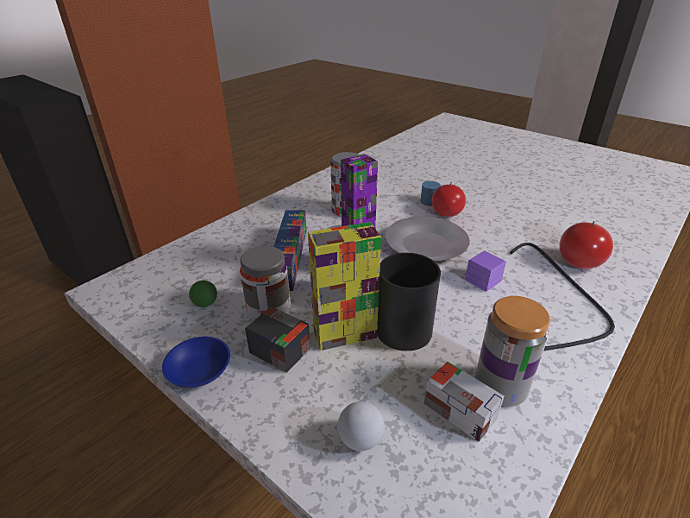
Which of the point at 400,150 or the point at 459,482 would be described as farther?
the point at 400,150

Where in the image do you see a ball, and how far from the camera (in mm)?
[203,293], 707 mm

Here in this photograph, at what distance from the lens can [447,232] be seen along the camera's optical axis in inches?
35.26

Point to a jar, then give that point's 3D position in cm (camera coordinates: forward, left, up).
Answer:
(513, 347), at (51.2, -18.8, -9.9)

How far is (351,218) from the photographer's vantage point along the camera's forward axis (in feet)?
2.420

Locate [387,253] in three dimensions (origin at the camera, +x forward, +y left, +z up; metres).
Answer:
(0.855, -0.080, 0.010)

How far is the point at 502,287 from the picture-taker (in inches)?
30.26

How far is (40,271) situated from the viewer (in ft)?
7.700

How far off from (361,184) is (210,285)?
284mm

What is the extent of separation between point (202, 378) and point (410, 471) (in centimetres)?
29.1

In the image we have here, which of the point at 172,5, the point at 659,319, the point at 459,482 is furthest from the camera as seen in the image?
the point at 659,319

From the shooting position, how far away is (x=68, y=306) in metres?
2.123

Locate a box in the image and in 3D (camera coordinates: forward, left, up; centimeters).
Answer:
(344, 283), at (59.7, 0.1, -3.2)

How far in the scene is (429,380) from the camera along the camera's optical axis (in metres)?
0.553

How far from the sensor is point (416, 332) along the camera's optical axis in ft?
2.079

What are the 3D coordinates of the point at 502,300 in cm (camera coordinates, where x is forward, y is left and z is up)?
(54.0, -18.5, -4.9)

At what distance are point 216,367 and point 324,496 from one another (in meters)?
0.234

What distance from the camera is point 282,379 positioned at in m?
0.612

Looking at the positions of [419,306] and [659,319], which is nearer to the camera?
[419,306]

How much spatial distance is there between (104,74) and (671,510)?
7.778 feet
